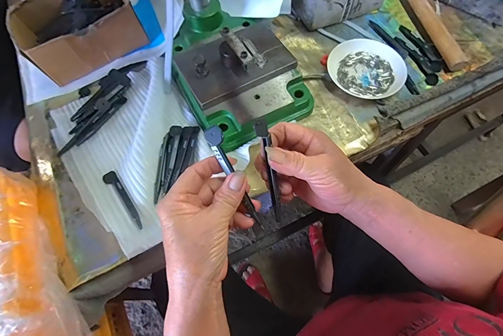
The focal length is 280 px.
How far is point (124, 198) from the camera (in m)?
0.348
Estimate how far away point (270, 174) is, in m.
0.253
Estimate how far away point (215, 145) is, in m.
0.252
